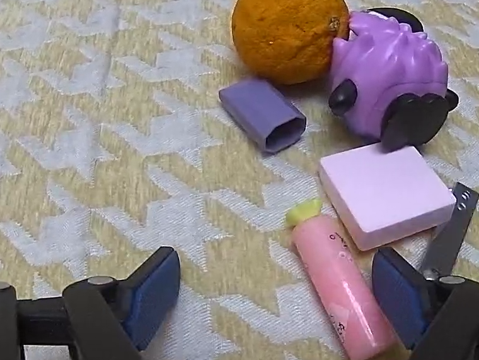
The answer for where the pink block located at 387,197 is vertically in the image relative to the orange ball is down.
Compared with the pink block located at 387,197, the orange ball sits to the left in the photo.
If the purple toy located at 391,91 were picked up and set down at the orange ball, it would have traveled across the image to the left.
For the orange ball versus the purple toy in the camera frame, the vertical direction is up.
